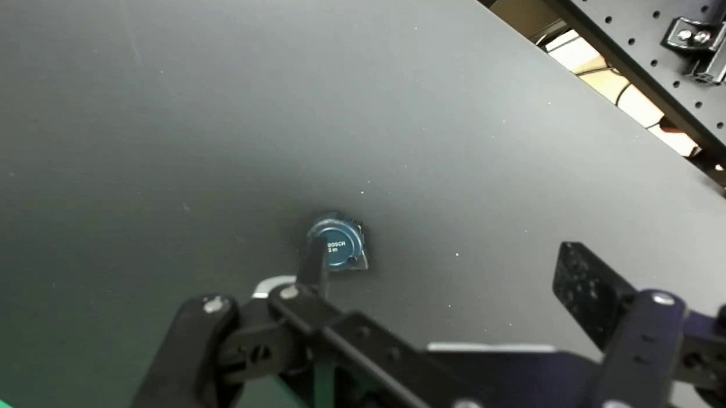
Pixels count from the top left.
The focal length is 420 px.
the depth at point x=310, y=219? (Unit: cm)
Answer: 46.0 cm.
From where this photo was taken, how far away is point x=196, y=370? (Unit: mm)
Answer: 85 mm.
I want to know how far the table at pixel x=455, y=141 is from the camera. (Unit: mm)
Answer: 434 mm.
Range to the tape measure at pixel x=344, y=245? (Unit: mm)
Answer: 427 mm.
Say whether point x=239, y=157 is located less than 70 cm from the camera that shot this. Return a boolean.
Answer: True
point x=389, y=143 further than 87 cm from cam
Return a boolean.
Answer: False
